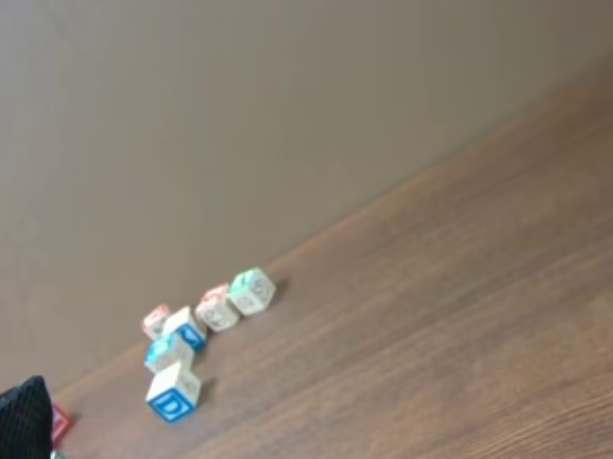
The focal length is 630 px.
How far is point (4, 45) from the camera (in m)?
0.580
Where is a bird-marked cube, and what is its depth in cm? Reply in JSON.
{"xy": [174, 386], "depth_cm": 51.6}
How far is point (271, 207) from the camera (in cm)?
65.9
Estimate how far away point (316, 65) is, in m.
0.600
